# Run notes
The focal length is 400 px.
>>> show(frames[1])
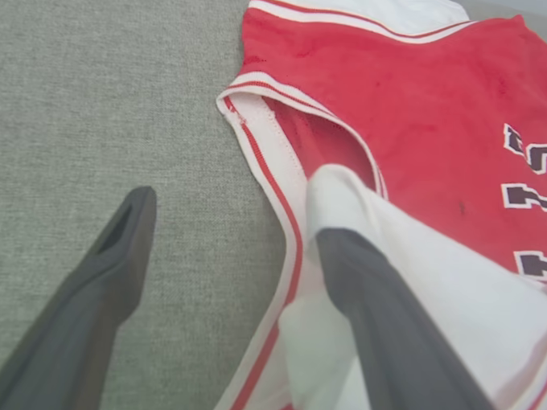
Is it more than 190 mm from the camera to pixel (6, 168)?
No.

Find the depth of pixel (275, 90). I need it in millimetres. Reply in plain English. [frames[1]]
It's roughly 184 mm from the lens.

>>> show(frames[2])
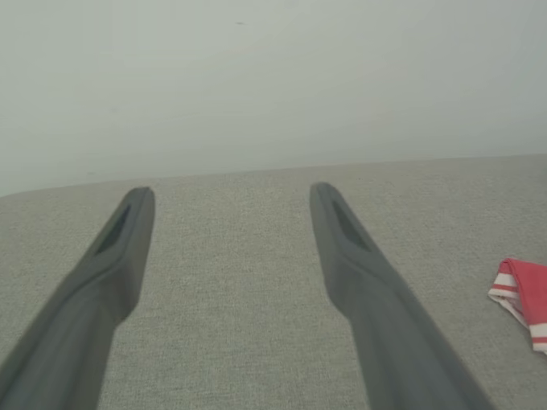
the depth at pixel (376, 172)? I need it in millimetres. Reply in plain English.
483 mm.

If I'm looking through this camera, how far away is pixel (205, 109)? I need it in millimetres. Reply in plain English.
It's 614 mm away.

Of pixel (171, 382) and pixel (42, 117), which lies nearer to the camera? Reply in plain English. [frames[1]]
Should be pixel (171, 382).

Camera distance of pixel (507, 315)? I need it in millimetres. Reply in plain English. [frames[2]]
Approximately 290 mm.

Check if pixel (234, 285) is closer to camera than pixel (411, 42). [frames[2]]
Yes.

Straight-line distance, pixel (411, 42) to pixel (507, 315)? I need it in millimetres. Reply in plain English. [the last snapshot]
~439 mm

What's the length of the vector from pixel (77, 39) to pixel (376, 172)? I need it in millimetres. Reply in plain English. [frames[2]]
I get 460 mm.

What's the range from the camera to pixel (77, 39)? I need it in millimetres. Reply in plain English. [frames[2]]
540 mm from the camera.

